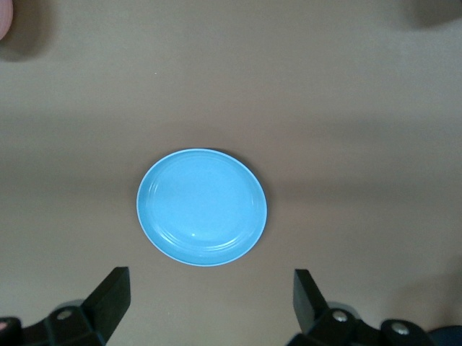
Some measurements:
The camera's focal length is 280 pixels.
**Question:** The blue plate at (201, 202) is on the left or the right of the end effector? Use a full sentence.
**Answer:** Aligning the TCP with the blue plate at (201, 202) requires a shift to the left.

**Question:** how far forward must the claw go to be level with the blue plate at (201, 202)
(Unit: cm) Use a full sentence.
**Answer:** Along the tool axis, the blue plate at (201, 202) sits beyond the tool tip by 27.6 cm.

